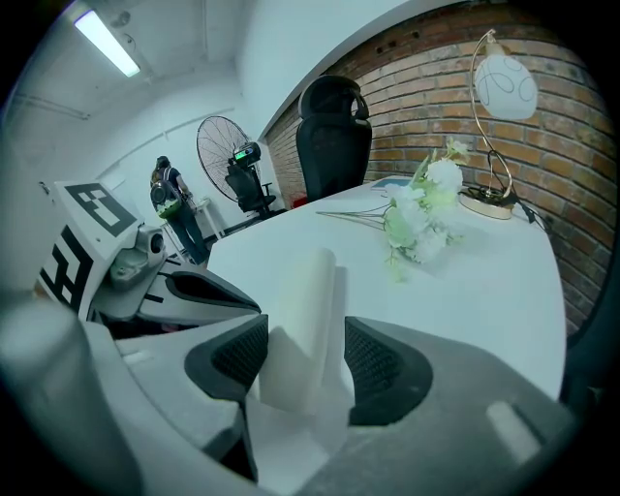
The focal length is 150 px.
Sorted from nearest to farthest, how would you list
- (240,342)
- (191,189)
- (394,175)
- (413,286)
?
1. (240,342)
2. (413,286)
3. (394,175)
4. (191,189)

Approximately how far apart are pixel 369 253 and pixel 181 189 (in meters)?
2.55

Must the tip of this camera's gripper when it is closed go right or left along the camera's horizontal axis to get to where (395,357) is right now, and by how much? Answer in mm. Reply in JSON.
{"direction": "right", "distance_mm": 43}

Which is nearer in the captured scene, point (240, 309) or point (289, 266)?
point (240, 309)

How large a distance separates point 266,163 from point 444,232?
2828mm

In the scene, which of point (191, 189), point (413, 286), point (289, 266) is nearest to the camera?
point (413, 286)

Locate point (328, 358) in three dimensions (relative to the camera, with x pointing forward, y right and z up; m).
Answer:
(0.107, 0.019, -0.095)

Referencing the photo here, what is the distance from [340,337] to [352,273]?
0.09m

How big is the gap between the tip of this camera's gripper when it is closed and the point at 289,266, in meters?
0.13

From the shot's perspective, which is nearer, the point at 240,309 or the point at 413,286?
the point at 240,309

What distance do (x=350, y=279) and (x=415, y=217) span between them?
0.10 meters

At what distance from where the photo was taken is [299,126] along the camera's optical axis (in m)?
0.34

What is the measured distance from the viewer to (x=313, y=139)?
14.71 inches

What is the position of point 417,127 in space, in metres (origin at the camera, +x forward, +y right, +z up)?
(0.432, 0.465, 0.503)

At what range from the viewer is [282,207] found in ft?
9.35

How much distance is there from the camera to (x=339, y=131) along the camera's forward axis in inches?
16.33

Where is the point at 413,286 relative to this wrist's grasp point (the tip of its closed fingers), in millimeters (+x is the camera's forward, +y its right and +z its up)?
(37, 127, 8)

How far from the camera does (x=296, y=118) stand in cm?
114.3

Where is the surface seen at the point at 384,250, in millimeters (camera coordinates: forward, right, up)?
(206, 116, -6)

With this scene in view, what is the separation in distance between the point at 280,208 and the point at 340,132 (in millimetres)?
2541

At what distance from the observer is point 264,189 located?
2.52m

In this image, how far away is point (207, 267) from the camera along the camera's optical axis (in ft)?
0.97

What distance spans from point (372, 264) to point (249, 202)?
7.794 ft

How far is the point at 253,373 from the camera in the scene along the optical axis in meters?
0.07

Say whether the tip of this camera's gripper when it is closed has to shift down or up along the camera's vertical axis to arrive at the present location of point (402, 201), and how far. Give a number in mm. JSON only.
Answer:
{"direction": "up", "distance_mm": 105}

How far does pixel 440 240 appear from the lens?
0.15m

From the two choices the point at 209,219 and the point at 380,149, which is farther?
the point at 209,219
